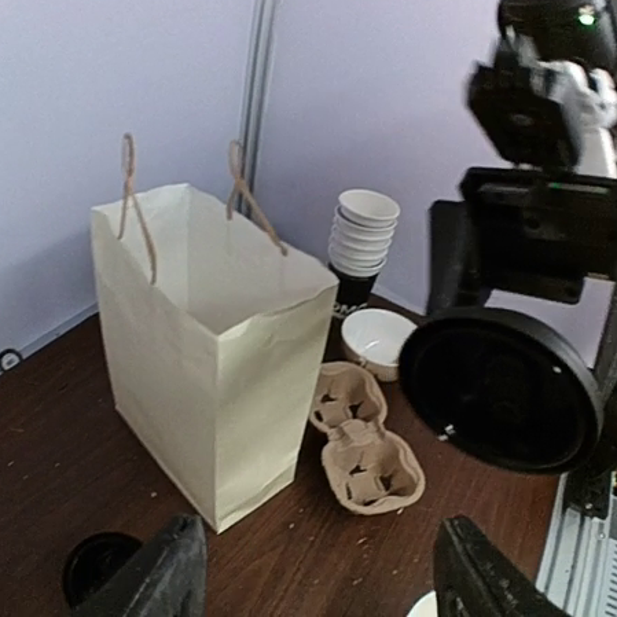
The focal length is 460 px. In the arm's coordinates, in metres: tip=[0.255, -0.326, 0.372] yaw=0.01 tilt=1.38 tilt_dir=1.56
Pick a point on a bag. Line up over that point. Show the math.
Bag: at (215, 355)
Spot straight below the gripper: below the picture
Offset right in the picture ~ -0.053 m
Offset up in the picture ~ 0.163 m
Picture right, in the arm's axes = (cos(yaw), sin(yaw)) = (cos(0.01), sin(0.01)) = (1.000, 0.010)
Picture up, in the arm's axes = (-sin(yaw), cos(yaw)) = (-0.010, 1.000)
Move = offset right * picture right + offset up * picture up = -0.053 * (1.000, 0.010) + 0.163 * (-0.010, 1.000) = (-0.055, 0.162) m
Goal = tip + move = (0.255, -0.326) + (-0.055, 0.162) = (0.200, -0.164) m
Length of the move = sqrt((-0.055)**2 + 0.162**2) = 0.171 m
Lined up before the move (within 0.02 m)? 0.171 >= 0.02, so no
